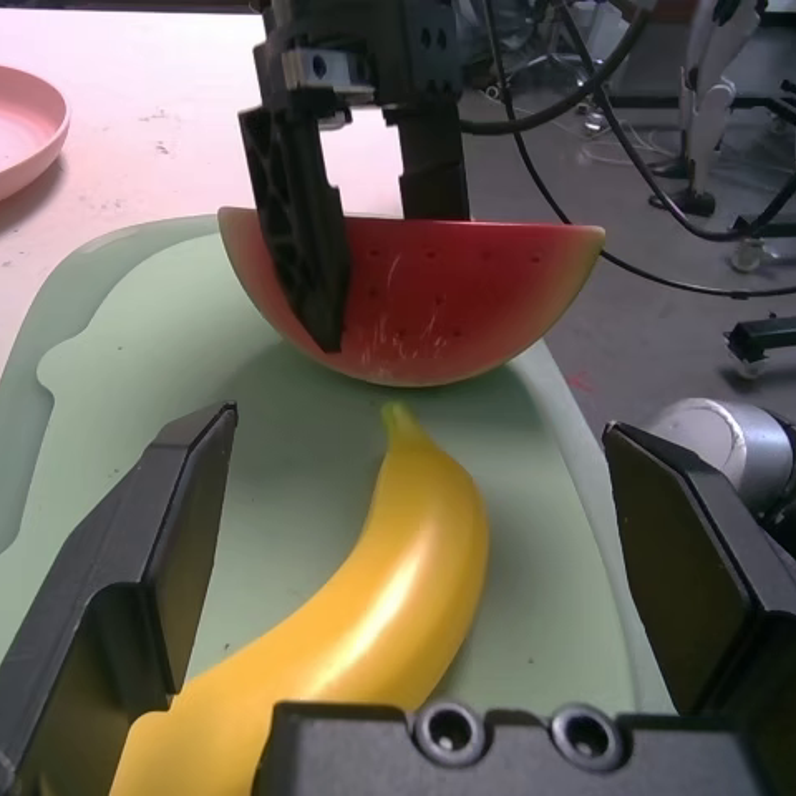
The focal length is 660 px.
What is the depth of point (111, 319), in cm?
28.1
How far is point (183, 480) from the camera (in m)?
0.095
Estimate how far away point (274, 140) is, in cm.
19.9
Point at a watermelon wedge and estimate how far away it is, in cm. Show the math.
Position in the image: (450, 297)
Edge pixels: (403, 386), (411, 220)
Size in pixels = √((411 − 403)² + (386 − 220)²) = 166 px
Actual size ≈ 6.2 cm
Depth = focal length × actual size / size in pixels = 660 × 6.2 / 166 = 24.7 cm
